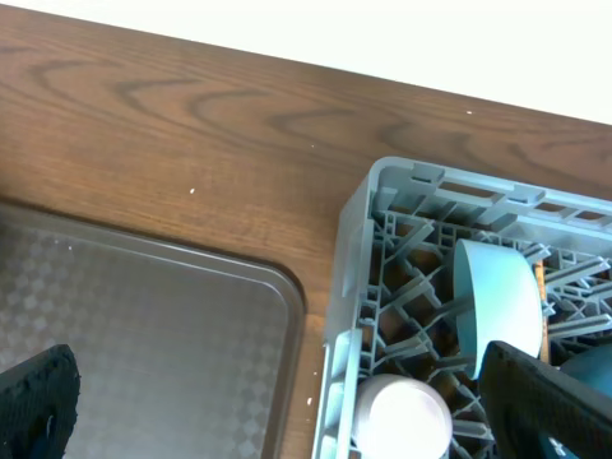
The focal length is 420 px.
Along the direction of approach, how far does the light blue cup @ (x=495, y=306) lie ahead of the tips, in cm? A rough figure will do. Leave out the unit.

18

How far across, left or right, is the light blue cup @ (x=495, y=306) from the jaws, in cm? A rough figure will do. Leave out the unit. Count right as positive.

16

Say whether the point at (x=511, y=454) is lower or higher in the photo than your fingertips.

lower

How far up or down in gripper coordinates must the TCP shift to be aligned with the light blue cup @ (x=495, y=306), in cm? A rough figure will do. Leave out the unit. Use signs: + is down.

11

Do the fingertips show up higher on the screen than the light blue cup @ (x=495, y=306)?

no

